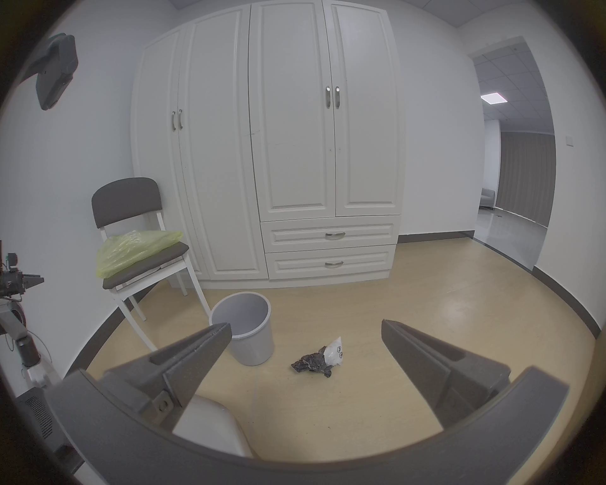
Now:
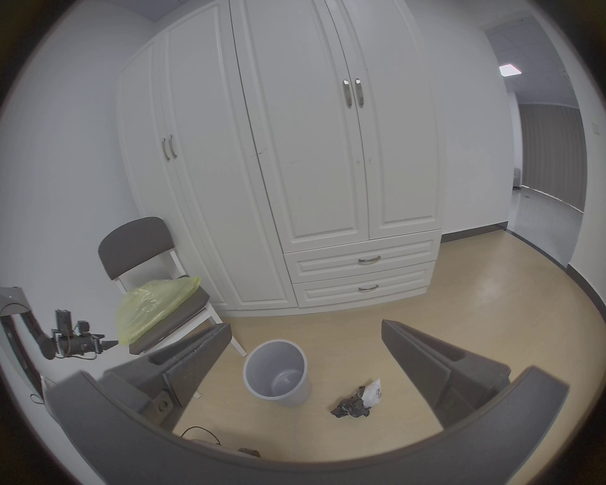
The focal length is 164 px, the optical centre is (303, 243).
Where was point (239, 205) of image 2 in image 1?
[228, 174]
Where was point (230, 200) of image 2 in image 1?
[221, 169]
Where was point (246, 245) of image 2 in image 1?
[228, 211]
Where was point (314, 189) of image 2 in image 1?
[292, 167]
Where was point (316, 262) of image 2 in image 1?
[288, 233]
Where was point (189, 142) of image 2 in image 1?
[196, 117]
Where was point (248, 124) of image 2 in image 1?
[247, 110]
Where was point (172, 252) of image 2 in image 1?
[159, 213]
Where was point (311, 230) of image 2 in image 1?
[286, 202]
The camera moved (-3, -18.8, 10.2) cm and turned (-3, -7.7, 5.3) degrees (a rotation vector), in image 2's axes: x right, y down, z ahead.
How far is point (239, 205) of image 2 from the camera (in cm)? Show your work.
Match in image 1: (228, 174)
Lens distortion: too large to triangulate
Estimated depth ~ 65.8 cm
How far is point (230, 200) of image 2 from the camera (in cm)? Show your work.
Match in image 1: (221, 169)
Lens distortion: too large to triangulate
Estimated depth ~ 65.0 cm
